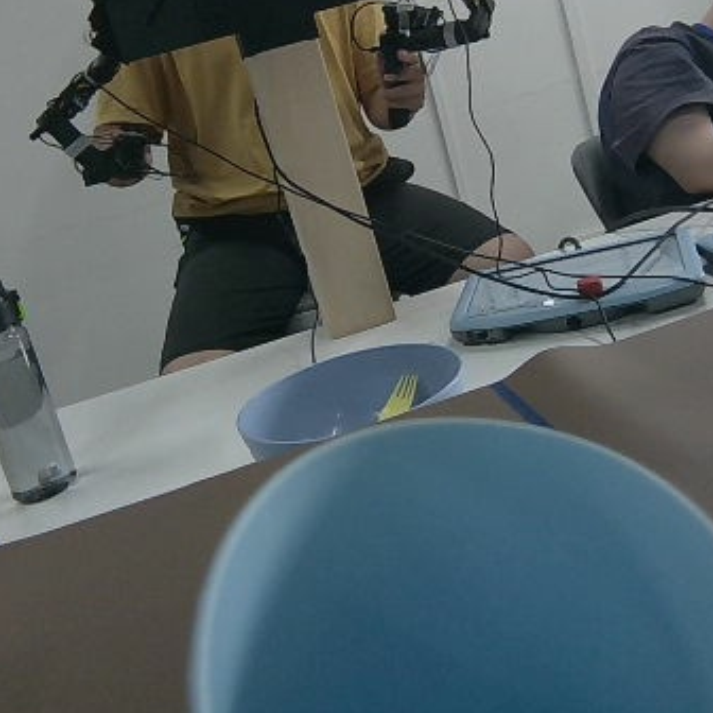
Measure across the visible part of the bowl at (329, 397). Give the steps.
Physical span ≈ 19.4 cm
Edges: (241, 430), (457, 354)
Span in pixels = sqrt((457 - 241)^2 + (430 - 354)^2) = 229 px
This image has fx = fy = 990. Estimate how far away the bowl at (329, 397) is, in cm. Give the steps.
Depth = focal length * physical span / span in pixels = 990 * 19.4 / 229 = 83.9 cm
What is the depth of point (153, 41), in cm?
122.7
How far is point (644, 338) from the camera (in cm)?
74.8
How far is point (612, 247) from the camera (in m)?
1.280
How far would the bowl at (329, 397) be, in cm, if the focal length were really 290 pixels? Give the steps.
Depth = focal length * physical span / span in pixels = 290 * 19.4 / 229 = 24.6 cm
